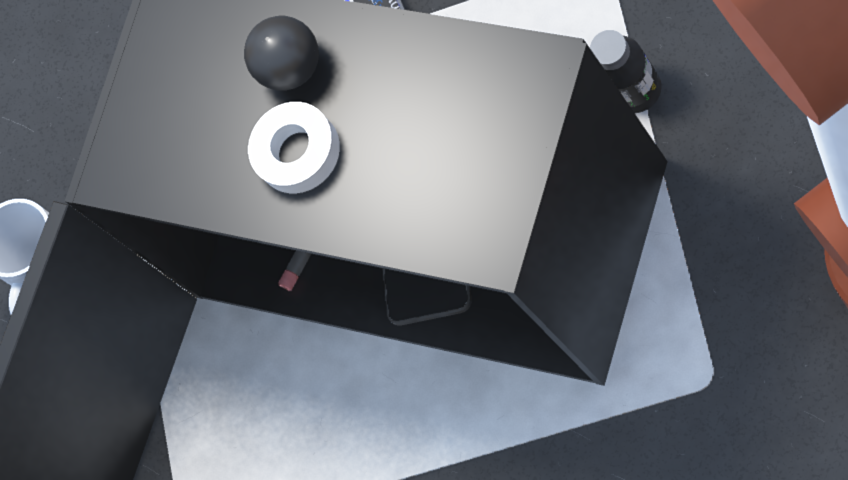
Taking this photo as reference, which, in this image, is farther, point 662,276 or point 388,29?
point 662,276

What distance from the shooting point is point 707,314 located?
6.729ft

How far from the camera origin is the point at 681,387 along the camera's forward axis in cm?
203.6

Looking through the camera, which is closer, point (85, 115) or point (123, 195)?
point (123, 195)

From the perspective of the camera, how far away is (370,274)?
2.15 m

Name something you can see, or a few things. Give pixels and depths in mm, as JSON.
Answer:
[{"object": "ball", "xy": [281, 53], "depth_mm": 1895}]

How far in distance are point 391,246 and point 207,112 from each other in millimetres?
197

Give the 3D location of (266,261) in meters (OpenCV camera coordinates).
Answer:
(-0.136, 0.019, 2.186)

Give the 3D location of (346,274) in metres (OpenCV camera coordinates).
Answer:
(-0.066, 0.029, 2.157)

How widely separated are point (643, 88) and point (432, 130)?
0.27 metres

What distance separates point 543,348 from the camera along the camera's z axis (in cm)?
207.7

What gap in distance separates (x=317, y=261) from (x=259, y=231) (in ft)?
0.85

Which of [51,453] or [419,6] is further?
[419,6]

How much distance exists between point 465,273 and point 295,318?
1.152 feet

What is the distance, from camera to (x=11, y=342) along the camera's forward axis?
6.406 ft

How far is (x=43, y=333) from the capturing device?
1.98 meters

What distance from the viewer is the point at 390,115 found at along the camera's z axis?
6.261 feet

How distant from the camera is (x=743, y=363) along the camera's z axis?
2028mm
